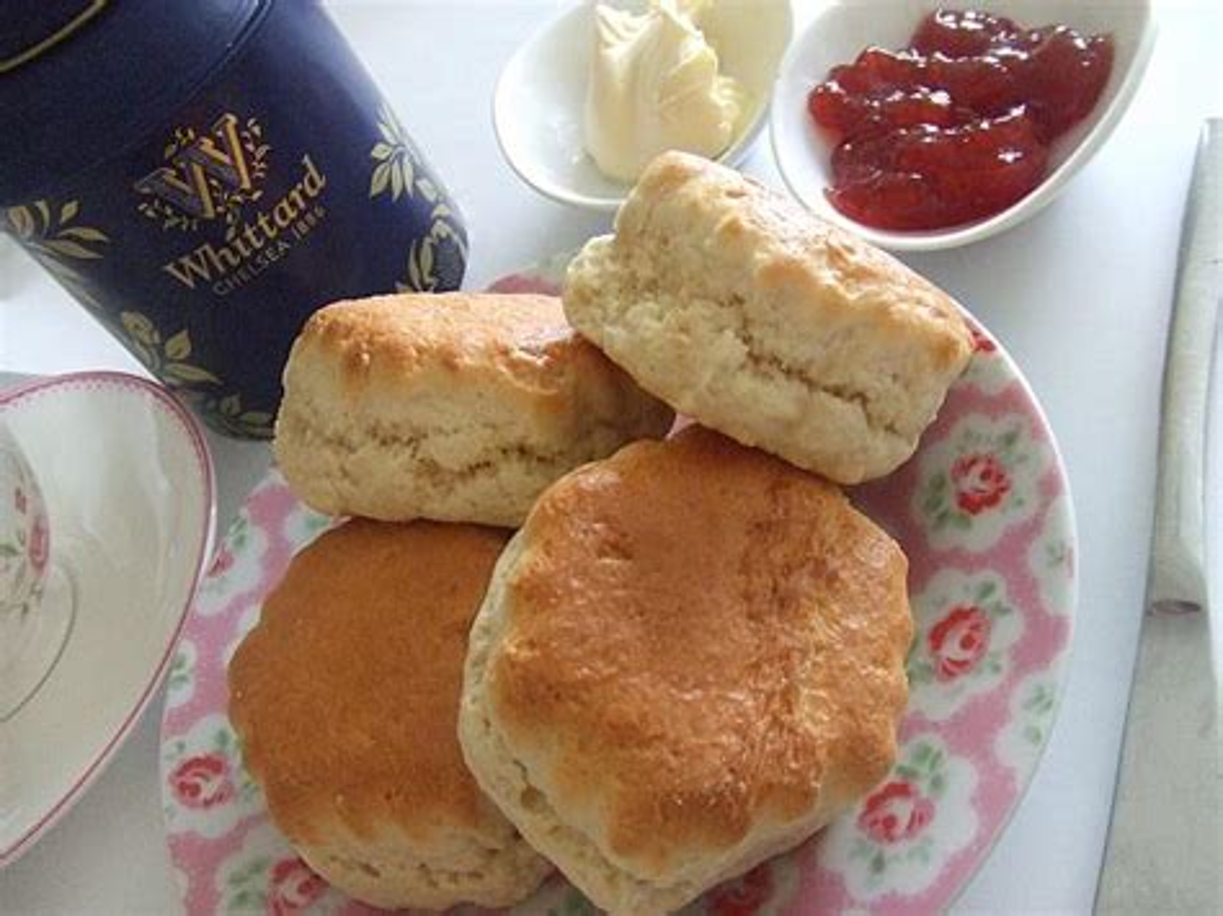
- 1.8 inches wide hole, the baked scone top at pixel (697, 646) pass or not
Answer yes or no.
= no
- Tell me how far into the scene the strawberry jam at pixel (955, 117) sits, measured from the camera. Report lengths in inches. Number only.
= 16.2
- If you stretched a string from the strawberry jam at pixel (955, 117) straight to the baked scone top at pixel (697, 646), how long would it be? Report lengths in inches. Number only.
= 5.6
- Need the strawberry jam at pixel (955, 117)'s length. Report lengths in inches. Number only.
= 2.3
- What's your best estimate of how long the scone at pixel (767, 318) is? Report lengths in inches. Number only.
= 2.3
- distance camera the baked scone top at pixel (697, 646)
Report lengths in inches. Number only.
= 12.5
